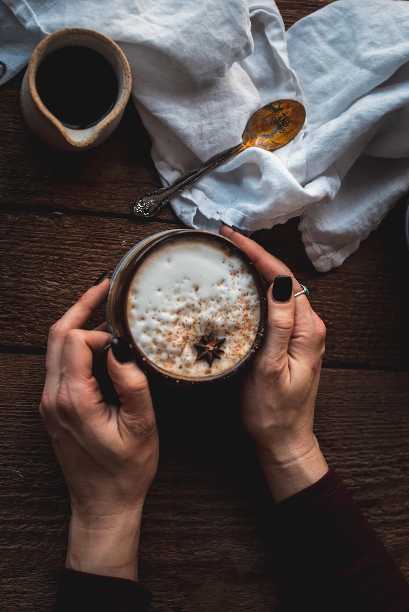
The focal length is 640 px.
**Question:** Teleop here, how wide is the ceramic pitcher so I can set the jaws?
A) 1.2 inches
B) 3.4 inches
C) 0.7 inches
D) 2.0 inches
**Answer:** B)

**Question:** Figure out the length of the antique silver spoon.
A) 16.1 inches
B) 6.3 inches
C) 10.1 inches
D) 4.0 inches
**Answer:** B)

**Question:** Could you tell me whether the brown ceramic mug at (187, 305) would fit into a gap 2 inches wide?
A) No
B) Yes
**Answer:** A)

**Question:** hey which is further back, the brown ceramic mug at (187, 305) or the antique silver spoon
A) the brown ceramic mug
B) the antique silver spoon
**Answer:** B)

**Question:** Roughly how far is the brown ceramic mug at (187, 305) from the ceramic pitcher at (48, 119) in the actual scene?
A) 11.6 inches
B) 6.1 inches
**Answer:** B)

